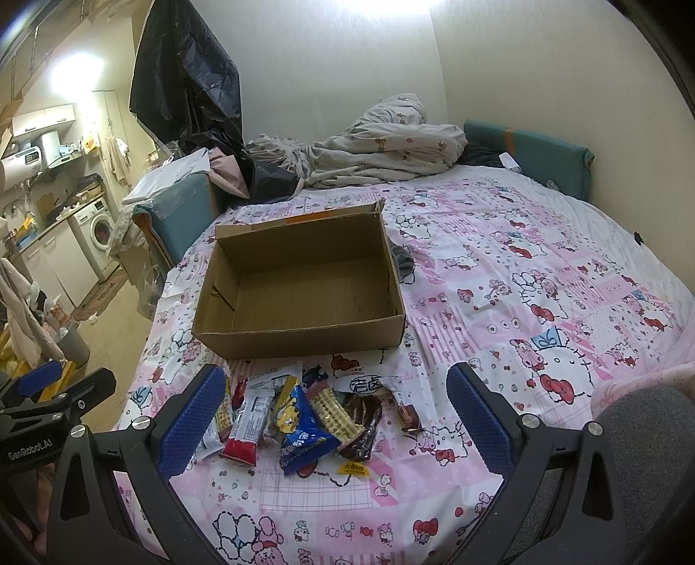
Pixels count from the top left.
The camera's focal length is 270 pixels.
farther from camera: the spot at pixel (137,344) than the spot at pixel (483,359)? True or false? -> true
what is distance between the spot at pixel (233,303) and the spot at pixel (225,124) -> 102.8 centimeters
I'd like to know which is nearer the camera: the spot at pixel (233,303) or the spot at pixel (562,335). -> the spot at pixel (562,335)
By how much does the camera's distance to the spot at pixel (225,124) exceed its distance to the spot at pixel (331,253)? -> 54.3 centimeters
